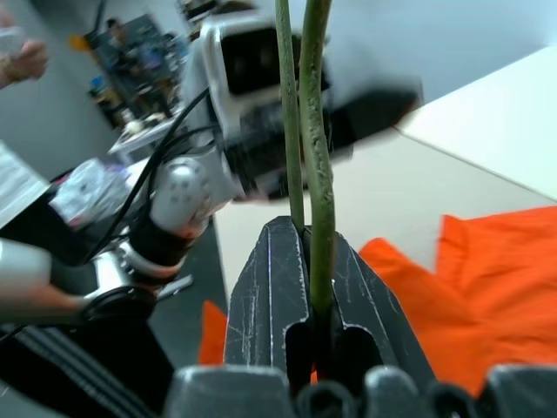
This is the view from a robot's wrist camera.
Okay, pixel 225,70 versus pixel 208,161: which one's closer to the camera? pixel 225,70
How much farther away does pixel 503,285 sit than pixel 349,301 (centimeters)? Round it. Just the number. 23
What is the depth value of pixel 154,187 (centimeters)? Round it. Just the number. 29
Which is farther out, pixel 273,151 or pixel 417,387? pixel 273,151
